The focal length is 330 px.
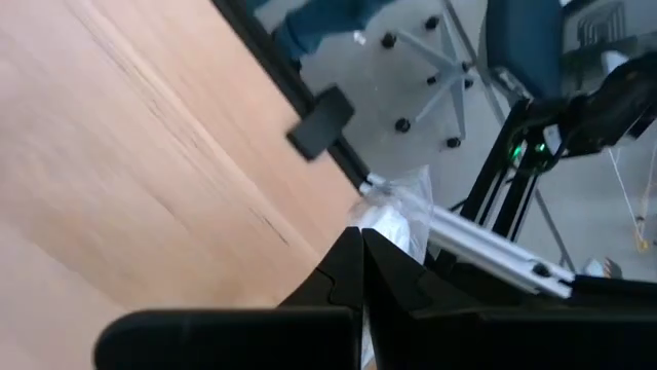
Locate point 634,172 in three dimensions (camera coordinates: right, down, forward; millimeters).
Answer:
(3488, -186, 3776)

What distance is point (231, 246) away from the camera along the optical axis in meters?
0.189

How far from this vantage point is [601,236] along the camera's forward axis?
10.451 ft

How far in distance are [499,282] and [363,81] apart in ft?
4.130

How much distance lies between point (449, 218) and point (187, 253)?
17.1cm

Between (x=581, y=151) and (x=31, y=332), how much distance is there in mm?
471

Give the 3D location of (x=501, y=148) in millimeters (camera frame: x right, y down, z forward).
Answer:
(191, -45, 371)

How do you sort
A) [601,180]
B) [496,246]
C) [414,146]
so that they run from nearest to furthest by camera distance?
[496,246]
[414,146]
[601,180]

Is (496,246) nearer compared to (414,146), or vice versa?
(496,246)

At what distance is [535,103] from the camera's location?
0.395 metres

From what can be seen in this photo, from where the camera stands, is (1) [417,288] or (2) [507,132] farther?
(2) [507,132]

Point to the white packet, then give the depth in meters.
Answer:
[396,221], 0.205 meters

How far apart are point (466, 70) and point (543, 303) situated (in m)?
1.527

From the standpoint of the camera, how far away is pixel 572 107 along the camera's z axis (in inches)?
14.03

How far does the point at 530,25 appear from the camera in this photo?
1.185 metres

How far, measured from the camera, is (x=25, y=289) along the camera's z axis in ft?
0.448

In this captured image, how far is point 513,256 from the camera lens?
0.220 m

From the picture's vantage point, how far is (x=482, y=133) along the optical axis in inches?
75.45
